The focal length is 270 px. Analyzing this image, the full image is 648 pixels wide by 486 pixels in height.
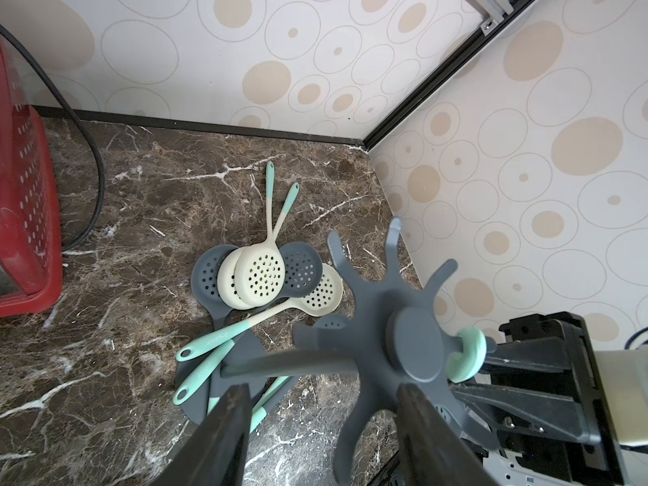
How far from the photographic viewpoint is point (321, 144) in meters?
0.754

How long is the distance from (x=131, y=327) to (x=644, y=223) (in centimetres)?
88.9

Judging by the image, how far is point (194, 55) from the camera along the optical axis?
45.6 cm

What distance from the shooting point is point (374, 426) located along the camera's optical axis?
552mm

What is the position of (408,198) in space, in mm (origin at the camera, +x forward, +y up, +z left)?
(866, 133, -268)

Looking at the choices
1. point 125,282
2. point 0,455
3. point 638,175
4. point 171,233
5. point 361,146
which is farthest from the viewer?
point 361,146

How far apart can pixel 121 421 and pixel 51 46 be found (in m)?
0.479

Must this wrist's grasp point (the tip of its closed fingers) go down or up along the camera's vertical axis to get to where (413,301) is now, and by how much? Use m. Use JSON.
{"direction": "up", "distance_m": 0.026}

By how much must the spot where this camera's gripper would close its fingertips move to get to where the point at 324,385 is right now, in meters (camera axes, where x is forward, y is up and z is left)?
(0.424, -0.205, -0.001)

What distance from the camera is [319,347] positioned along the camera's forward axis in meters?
0.118

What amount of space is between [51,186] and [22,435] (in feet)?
0.909

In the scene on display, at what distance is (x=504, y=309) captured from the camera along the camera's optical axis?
2.329 ft

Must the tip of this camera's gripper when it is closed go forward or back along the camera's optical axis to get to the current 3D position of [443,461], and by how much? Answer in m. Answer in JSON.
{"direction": "back", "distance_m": 0.034}

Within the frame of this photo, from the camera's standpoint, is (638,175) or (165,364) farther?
(638,175)

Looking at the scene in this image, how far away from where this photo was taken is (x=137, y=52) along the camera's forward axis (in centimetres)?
41.7

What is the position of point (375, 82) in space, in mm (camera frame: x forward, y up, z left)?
(684, 379, -129)

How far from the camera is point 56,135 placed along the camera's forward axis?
403mm

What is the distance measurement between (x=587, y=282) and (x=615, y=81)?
36.7 centimetres

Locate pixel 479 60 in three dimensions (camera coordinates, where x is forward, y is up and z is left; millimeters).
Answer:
(666, 417, -379)

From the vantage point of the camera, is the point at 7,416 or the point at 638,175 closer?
the point at 7,416

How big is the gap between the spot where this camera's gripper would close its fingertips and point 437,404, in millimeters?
55

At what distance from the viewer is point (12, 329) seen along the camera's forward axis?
1.031ft

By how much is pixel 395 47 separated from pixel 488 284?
23.41 inches

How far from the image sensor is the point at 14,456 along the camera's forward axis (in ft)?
0.936

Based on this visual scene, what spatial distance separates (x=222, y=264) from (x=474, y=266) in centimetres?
65.5

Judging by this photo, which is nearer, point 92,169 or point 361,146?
point 92,169

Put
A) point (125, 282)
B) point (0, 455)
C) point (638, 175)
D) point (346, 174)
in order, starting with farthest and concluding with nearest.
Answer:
1. point (346, 174)
2. point (638, 175)
3. point (125, 282)
4. point (0, 455)
